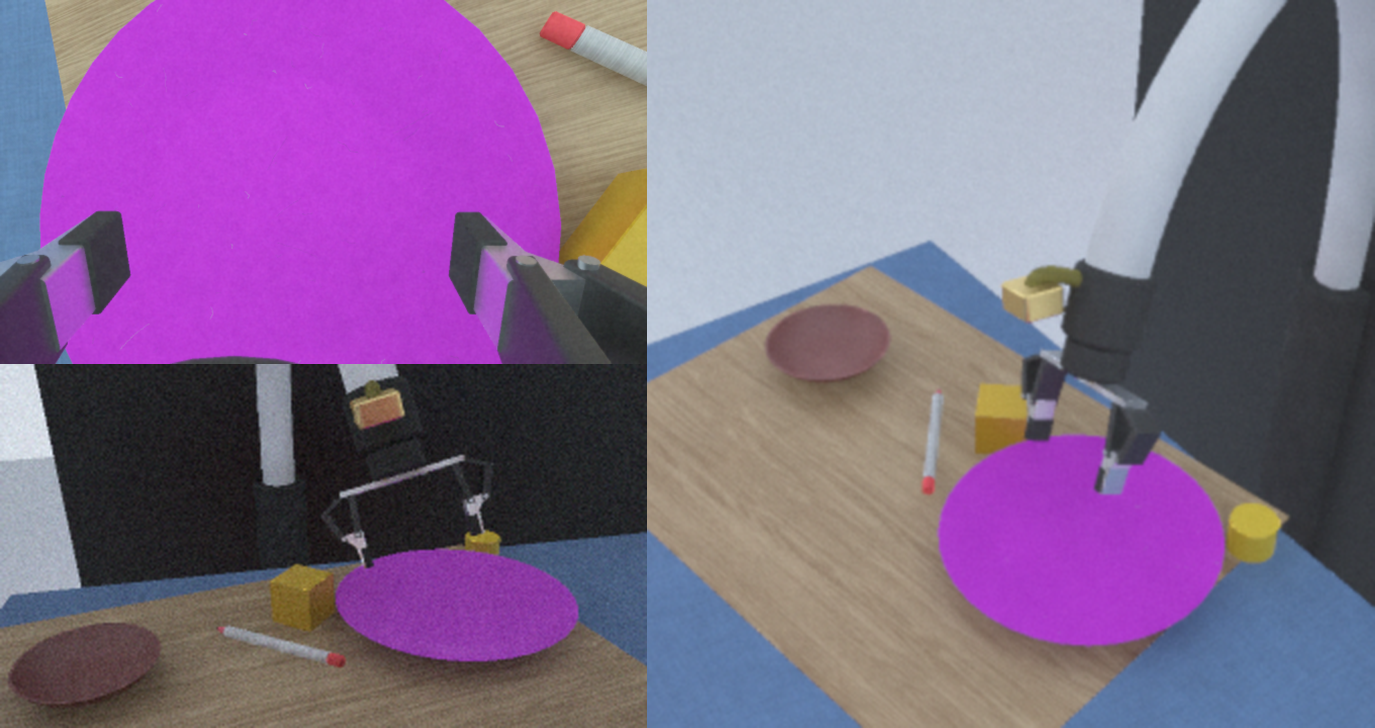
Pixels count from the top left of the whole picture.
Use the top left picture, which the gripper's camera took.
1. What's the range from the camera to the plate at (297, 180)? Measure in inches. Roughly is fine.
8 in
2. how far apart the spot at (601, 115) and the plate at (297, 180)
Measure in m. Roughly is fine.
0.14 m
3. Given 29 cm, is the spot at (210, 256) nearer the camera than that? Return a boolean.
true
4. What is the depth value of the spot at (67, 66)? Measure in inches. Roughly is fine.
10 in
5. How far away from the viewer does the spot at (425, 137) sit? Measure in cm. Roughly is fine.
19 cm
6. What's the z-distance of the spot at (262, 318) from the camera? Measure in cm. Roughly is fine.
21 cm
